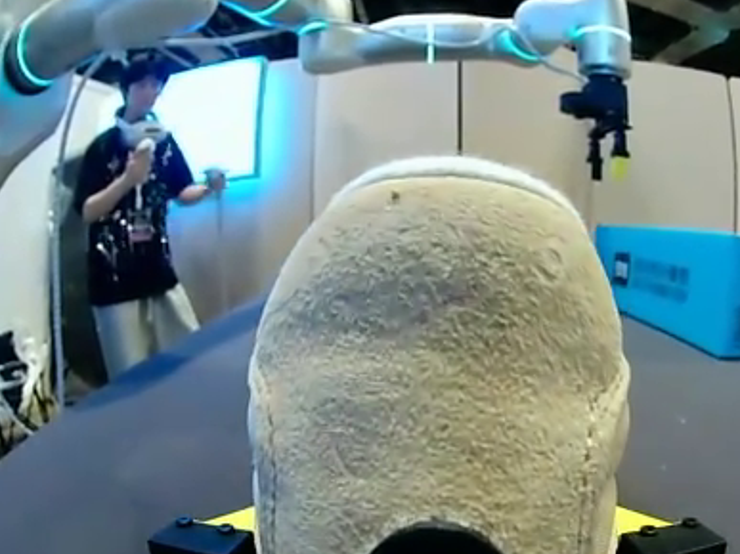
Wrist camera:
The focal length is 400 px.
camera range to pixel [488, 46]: 0.642 m
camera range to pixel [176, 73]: 1.793 m
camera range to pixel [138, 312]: 1.297 m
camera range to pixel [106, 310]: 1.210 m
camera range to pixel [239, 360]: 0.383 m
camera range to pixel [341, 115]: 1.898 m
